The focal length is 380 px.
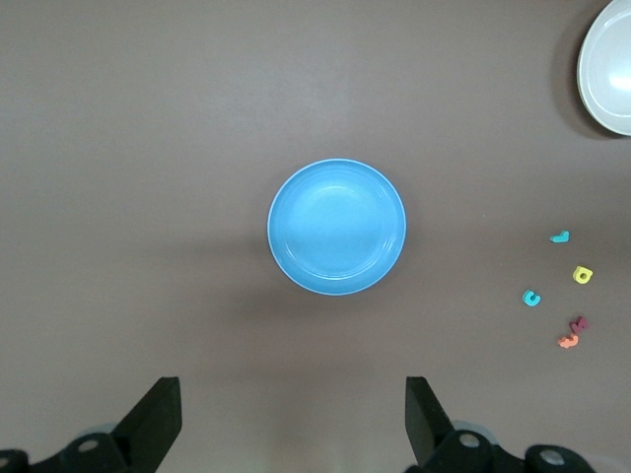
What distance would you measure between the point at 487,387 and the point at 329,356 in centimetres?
27.7

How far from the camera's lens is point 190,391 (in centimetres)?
60.7

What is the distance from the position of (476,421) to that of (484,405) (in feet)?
0.105

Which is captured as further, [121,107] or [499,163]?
[499,163]

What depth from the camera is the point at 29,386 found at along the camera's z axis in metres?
0.588

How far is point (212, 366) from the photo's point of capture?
600mm

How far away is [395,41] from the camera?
51.9cm

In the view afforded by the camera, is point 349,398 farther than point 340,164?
Yes

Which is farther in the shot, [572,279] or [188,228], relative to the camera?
[572,279]

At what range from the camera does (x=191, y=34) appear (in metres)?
0.501

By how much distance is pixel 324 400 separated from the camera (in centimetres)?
62.5

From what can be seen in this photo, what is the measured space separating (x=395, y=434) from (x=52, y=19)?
2.597 ft

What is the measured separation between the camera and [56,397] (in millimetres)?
595

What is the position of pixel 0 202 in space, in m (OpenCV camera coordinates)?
(-0.445, -0.054, 0.530)

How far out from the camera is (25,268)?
0.550 meters

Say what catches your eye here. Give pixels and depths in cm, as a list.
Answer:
- blue plate [336, 227]: 56.2 cm

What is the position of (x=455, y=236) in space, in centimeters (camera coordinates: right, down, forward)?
(20.8, -0.7, 58.1)

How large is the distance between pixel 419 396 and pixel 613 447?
0.805 meters
